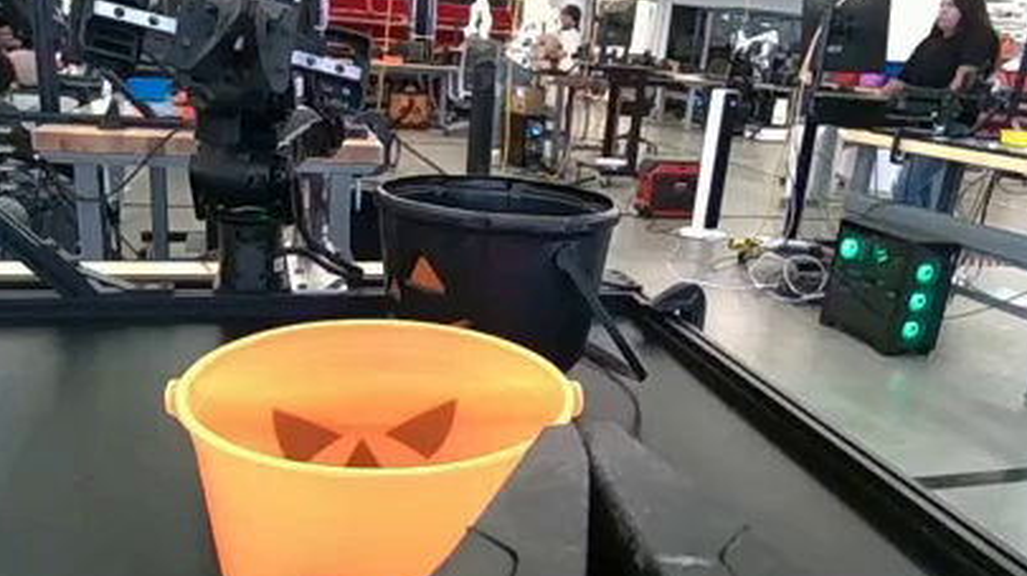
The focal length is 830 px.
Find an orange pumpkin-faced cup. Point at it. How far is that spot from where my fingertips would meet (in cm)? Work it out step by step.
Where the fingertips would meet: pixel (578, 476), depth ≈ 10.9 cm
Orange pumpkin-faced cup: pixel (366, 425), depth ≈ 38.0 cm
Ahead = object depth − fingertip depth = 38.0 − 10.9 = 27.1 cm
Right of the fingertips ≈ -7.1 cm
Down from the fingertips ≈ 2.3 cm
Distance = √(ahead² + right² + down²) = √(27.1² + (-7.1)² + 2.3²) = 28.1 cm
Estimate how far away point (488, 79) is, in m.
4.16
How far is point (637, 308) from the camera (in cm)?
76.7
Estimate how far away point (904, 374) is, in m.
3.12
